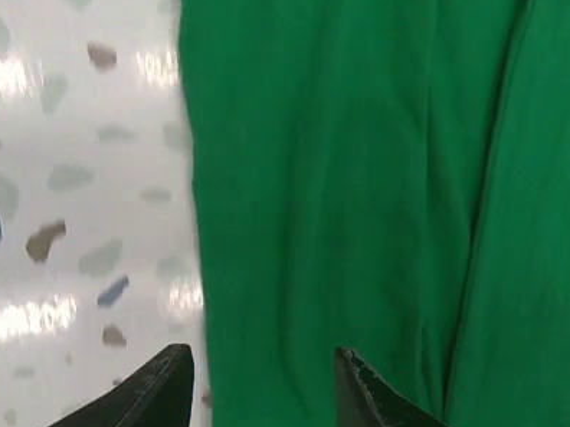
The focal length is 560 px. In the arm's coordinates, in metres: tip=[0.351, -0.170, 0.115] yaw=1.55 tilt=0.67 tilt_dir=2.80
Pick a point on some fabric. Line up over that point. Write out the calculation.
Fabric: pixel (413, 86)
Spot straight below the gripper: (216, 273)
Offset right in the picture ≈ 0.084 m
Offset up in the picture ≈ 0.079 m
Picture right, in the arm's axes = (cos(yaw), sin(yaw)) = (cos(1.55), sin(1.55)) = (0.021, 1.000)
Picture up, in the arm's axes = (-sin(yaw), cos(yaw)) = (-1.000, 0.021)
Move = offset right × picture right + offset up × picture up = 0.084 × (0.021, 1.000) + 0.079 × (-1.000, 0.021) = (-0.077, 0.086) m
New position = tip + move = (0.351, -0.170) + (-0.077, 0.086) = (0.274, -0.084) m
Distance to move = √((-0.077)² + 0.086²) = 0.115 m
Already lined up (within 0.02 m)? 0.115 ≥ 0.02, so no
